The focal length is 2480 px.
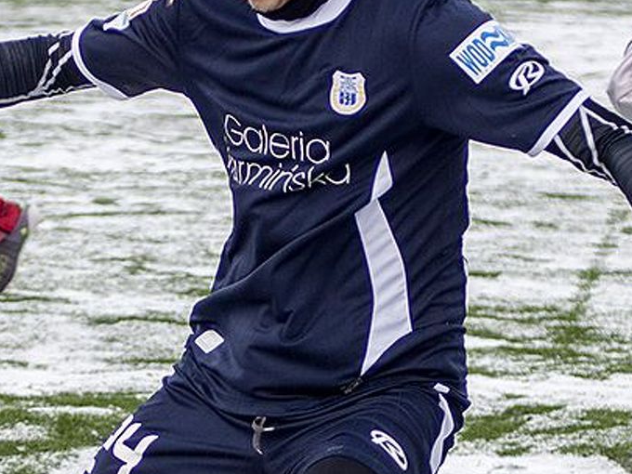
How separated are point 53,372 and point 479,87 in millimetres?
4034

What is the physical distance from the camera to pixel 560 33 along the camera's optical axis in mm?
15644

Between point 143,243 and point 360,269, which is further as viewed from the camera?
point 143,243

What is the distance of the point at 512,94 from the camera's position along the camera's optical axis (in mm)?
3842

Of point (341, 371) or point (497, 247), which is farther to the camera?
point (497, 247)

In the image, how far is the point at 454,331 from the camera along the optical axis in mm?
4070

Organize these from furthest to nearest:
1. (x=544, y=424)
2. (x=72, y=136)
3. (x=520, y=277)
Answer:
(x=72, y=136), (x=520, y=277), (x=544, y=424)

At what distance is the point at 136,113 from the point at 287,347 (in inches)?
353

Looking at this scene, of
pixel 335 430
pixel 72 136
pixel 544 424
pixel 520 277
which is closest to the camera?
pixel 335 430

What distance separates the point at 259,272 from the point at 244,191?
0.50 ft

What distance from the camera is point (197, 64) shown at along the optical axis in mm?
4153

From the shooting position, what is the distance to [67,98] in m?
12.9

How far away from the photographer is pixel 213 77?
4122mm

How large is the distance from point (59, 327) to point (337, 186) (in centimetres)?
443

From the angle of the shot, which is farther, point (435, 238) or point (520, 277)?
point (520, 277)

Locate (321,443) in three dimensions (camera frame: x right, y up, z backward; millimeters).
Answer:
(8, -323, -3863)

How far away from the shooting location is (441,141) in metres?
4.05

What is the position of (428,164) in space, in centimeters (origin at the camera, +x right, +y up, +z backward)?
(18, 12, -405)

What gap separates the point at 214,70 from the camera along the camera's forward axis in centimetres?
411

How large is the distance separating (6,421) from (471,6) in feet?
11.4

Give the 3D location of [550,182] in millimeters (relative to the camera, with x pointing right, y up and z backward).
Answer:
(1055, 244, -11210)

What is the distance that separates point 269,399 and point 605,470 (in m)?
2.91

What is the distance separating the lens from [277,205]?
13.2 ft
